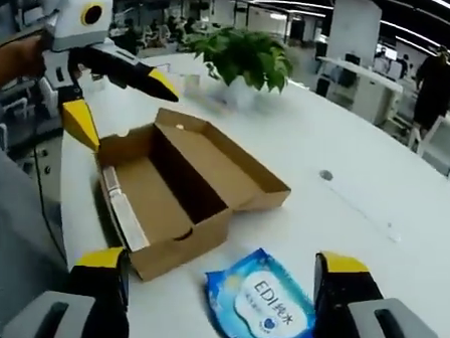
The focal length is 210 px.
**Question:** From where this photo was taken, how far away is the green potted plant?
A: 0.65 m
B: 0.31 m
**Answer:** A

